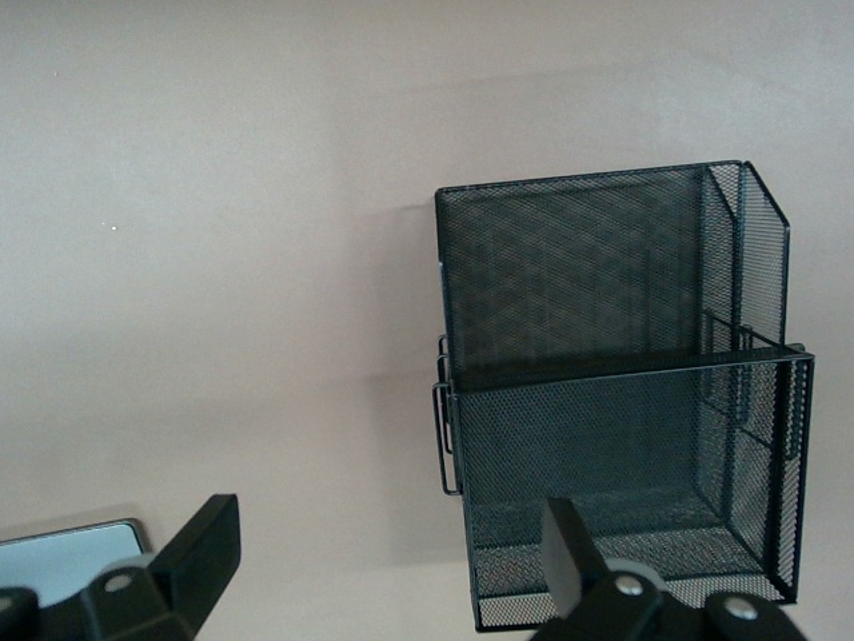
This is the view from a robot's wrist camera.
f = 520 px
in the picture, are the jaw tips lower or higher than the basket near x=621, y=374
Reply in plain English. The jaw tips are lower in the picture.
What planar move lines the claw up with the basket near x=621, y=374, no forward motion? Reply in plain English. The end effector points straight at the basket after shifting 0.138 m right and 0.005 m up.
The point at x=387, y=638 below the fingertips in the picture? Yes.
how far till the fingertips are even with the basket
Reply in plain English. Projected onto the approach axis, the distance from the fingertips to the basket comes to 0.175 m.
